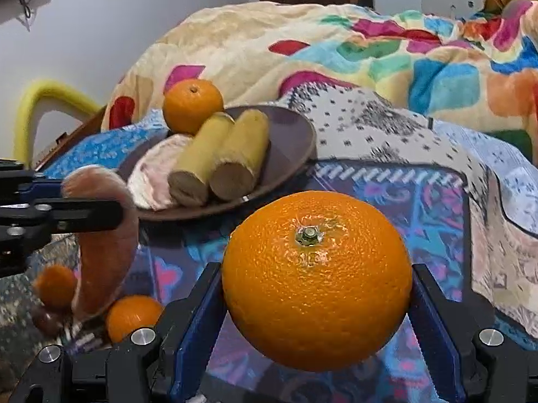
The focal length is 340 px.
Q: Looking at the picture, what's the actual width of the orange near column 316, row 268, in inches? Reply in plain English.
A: From the image, the width of the orange near column 316, row 268 is estimated at 2.3 inches.
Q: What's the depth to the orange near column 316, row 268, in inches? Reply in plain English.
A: Relative to the camera, the orange near column 316, row 268 sits at a depth of 3.6 inches.
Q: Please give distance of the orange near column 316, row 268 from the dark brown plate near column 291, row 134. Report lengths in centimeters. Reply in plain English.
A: Measured point to point, the orange near column 316, row 268 and the dark brown plate near column 291, row 134 are 22.9 centimeters apart.
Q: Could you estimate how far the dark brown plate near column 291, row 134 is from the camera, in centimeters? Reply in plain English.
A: From the viewpoint of this photo, the dark brown plate near column 291, row 134 is 30.8 centimeters away.
